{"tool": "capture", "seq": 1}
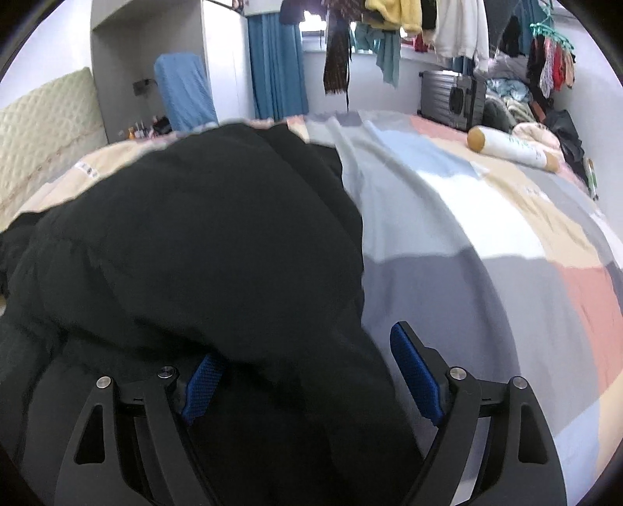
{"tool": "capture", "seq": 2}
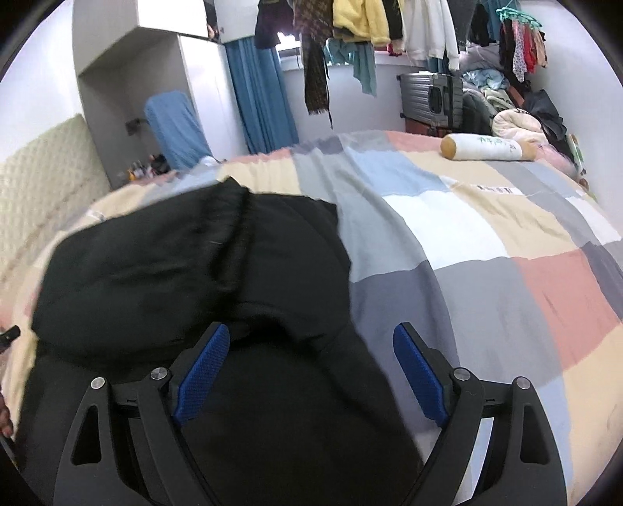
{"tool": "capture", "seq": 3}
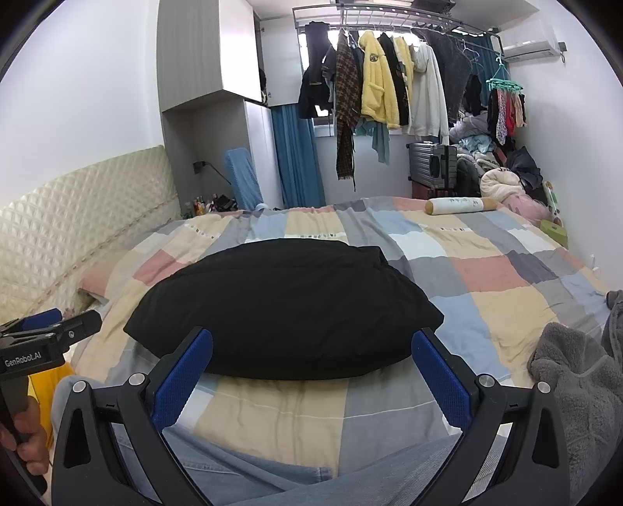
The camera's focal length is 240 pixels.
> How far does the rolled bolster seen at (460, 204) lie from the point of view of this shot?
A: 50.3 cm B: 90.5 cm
B
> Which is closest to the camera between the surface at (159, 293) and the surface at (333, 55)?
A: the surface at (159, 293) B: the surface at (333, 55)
A
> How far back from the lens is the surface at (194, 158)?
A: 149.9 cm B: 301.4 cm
A
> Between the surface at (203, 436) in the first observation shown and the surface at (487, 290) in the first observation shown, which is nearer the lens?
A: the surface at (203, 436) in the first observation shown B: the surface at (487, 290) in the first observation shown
A
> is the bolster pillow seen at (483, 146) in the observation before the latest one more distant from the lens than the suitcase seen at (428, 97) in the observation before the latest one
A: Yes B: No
B
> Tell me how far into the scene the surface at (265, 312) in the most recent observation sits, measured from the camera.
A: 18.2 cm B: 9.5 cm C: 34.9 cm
C
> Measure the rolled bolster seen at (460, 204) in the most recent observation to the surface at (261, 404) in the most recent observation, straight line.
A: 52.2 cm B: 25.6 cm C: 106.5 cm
C
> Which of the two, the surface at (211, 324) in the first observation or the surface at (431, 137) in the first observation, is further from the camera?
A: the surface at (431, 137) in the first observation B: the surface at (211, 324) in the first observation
A
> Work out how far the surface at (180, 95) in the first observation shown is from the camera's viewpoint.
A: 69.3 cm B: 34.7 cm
A
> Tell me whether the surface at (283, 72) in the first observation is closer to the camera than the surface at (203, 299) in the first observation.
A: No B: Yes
A
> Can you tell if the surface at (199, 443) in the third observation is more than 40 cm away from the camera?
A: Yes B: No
B
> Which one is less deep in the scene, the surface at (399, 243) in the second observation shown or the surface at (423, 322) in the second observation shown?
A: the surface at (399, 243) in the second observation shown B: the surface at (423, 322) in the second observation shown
B
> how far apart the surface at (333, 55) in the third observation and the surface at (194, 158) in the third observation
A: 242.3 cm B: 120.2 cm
B
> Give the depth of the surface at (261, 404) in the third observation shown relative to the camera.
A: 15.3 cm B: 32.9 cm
B
